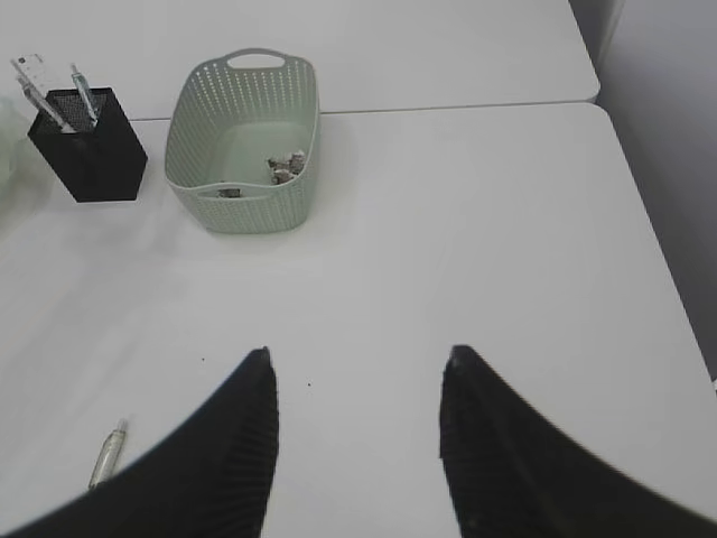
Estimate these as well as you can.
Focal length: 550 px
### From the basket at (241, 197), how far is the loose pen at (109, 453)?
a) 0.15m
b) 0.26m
b) 0.26m

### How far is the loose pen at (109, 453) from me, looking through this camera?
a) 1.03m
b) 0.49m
b) 0.49m

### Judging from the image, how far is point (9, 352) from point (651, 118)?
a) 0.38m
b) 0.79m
b) 0.79m

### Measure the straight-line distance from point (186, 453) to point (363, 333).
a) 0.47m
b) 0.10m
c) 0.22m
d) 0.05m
a) 0.47m

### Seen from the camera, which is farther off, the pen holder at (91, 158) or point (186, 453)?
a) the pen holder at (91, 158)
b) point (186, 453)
a) the pen holder at (91, 158)

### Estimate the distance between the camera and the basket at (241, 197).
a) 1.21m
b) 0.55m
b) 0.55m

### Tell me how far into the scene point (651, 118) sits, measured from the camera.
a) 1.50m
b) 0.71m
b) 0.71m

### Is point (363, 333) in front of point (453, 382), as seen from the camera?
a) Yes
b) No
b) No

